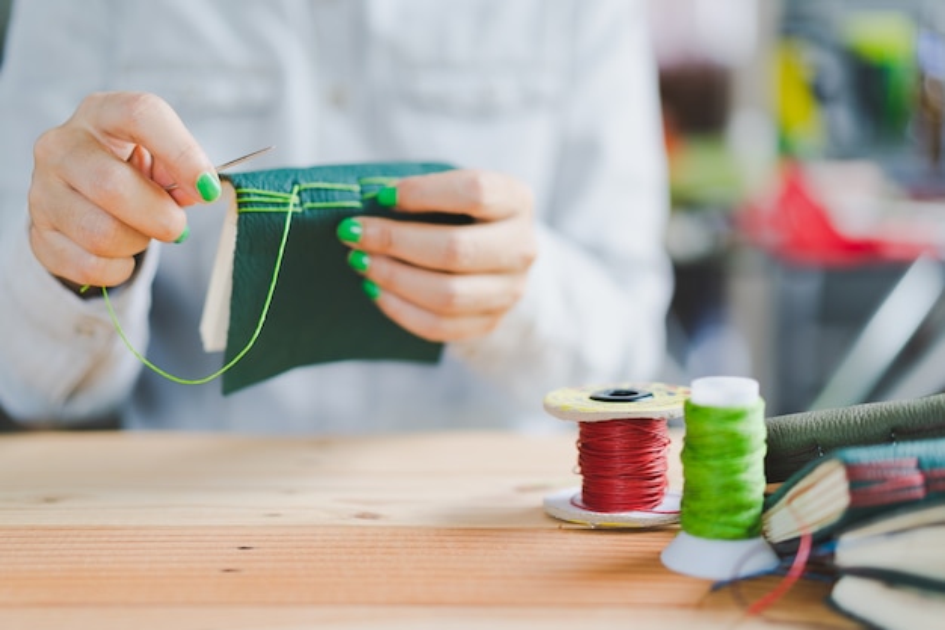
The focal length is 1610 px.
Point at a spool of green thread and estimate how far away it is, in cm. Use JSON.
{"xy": [722, 482], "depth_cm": 55.9}
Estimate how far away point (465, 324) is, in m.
0.717
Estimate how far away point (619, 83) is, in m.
0.917
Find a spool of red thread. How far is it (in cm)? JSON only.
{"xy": [619, 453], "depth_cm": 59.7}
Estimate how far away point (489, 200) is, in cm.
68.5
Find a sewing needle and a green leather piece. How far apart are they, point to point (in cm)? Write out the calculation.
Sewing needle: pixel (233, 163), depth ≈ 61.3 cm
Green leather piece: pixel (314, 278), depth ≈ 67.9 cm
Difference across the image ≈ 4.9 cm
Depth difference = 67.9 − 61.3 = 6.6 cm
Total distance = √(difference across the image² + depth difference²) = √(4.9² + 6.6²) = 8.2 cm
